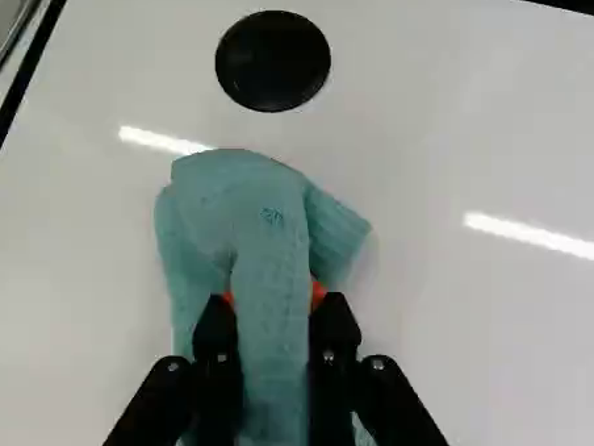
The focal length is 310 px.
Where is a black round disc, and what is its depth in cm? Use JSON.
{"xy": [274, 54], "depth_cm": 24.2}
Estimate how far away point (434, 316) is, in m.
0.201
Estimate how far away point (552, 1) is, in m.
0.243
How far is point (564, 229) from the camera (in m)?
0.207
